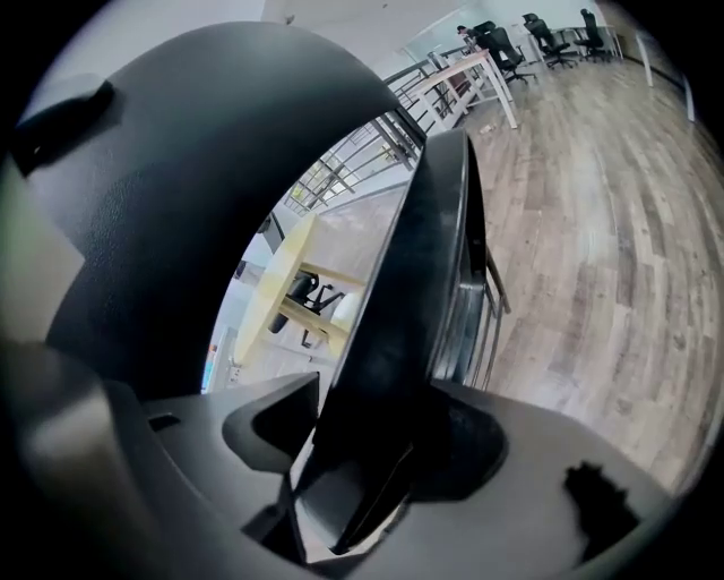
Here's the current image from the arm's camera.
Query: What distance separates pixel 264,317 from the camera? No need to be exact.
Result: around 34 centimetres
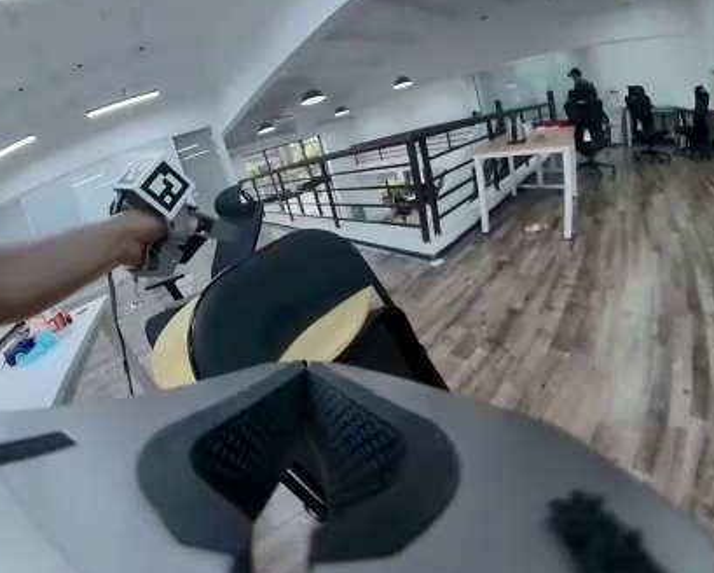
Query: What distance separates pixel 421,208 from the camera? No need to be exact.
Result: around 205 centimetres
